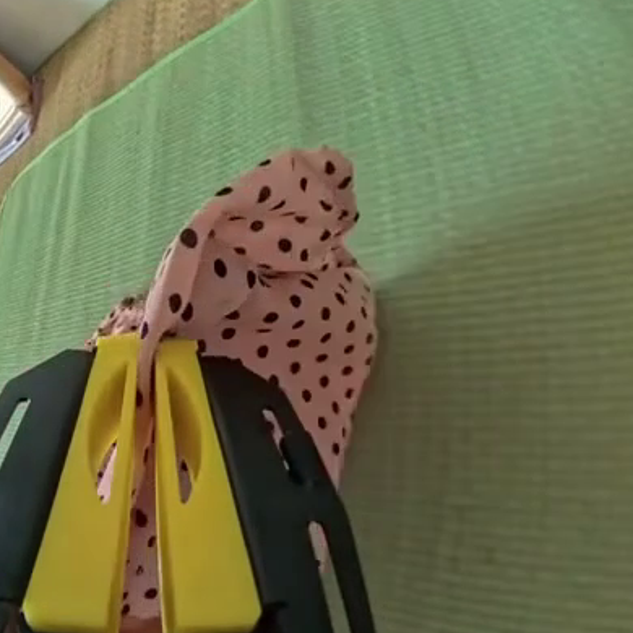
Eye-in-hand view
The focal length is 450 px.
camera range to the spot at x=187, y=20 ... 64.0 centimetres
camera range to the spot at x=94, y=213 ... 65.3 centimetres
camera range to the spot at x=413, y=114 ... 41.1 centimetres
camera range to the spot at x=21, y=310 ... 71.7 centimetres
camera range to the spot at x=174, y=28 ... 65.4 centimetres
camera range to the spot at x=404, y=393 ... 35.5 centimetres
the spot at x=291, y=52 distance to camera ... 50.3 centimetres
